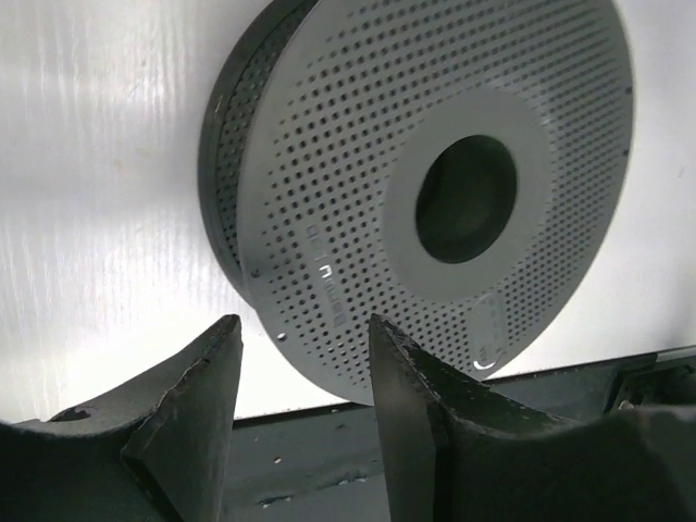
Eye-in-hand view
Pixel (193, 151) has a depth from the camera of 21.5 cm.
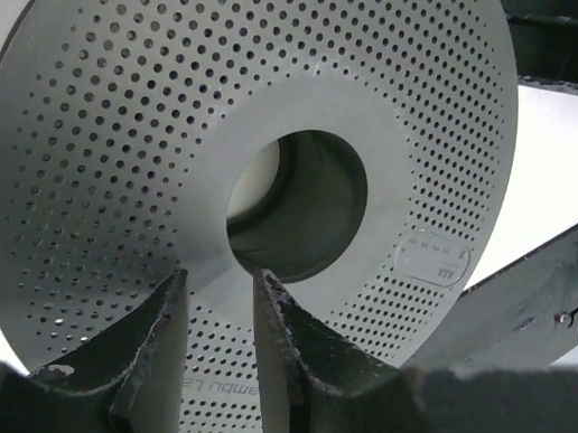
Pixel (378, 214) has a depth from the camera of 18.8 cm.
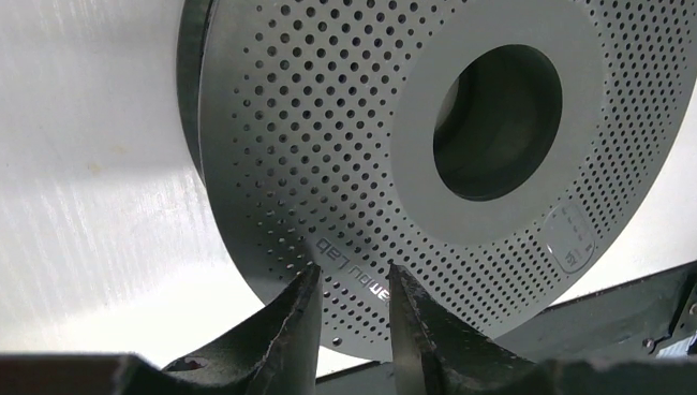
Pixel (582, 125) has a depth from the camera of 17.3 cm.
